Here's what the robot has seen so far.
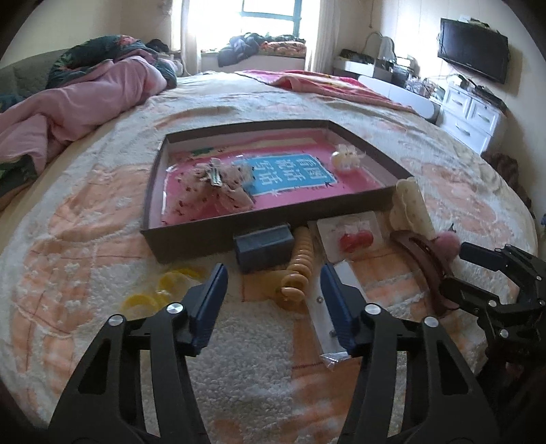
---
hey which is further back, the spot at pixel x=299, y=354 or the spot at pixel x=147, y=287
The spot at pixel x=147, y=287.
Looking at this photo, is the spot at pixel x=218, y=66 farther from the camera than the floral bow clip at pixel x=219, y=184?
Yes.
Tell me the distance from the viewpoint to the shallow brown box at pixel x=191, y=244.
15.5 centimeters.
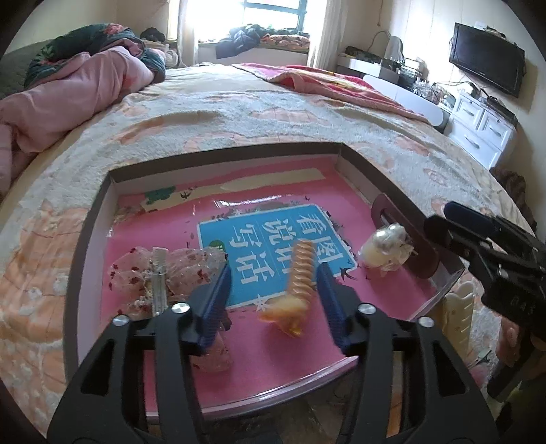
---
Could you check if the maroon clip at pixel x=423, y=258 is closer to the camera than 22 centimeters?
Yes.
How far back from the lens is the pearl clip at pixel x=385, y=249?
14.4 centimeters.
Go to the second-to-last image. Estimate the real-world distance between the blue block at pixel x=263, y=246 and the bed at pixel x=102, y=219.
20.2 centimeters.
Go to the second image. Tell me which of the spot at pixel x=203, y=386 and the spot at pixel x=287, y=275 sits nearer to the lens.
The spot at pixel x=203, y=386.
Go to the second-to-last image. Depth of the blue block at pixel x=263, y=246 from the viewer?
14.6 centimeters.
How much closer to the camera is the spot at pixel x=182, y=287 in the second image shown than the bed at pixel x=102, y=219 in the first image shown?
7.6 centimeters.
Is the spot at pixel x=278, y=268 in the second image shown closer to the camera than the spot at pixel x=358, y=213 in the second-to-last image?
Yes.
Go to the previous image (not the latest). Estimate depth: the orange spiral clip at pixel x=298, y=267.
13.9 centimeters.
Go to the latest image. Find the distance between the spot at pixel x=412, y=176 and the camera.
31.4 centimeters.
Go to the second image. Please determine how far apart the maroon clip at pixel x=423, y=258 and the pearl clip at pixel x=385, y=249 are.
5.2 centimeters.
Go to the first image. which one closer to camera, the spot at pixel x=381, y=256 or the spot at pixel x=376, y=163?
The spot at pixel x=381, y=256.
